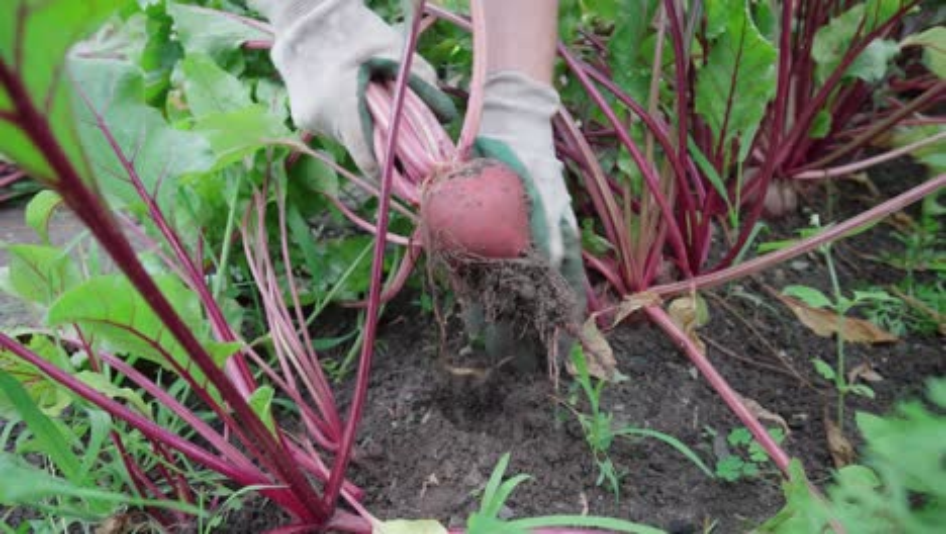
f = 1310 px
Q: teleop here, will the red beet root fit between the pads at 40 millimetres open? Reply YES or NO.
A: NO
Q: Camera distance of the small green plant @ (841, 326) in mm? Number only.
A: 963
Q: How much distance separates the camera from the gardening glove @ (540, 183) in mm? Number only.
A: 999
Q: What's the actual width across the small green plant @ (841, 326) in mm? Number only.
A: 83
Q: How long is the clump of dirt physically in mm? Number only.
A: 94
Q: What's the range from the camera to the clump of dirt in mm? Number only.
A: 929
Q: Roughly how long would you say the plant stem @ (839, 338) is in mm? Number only.
A: 138
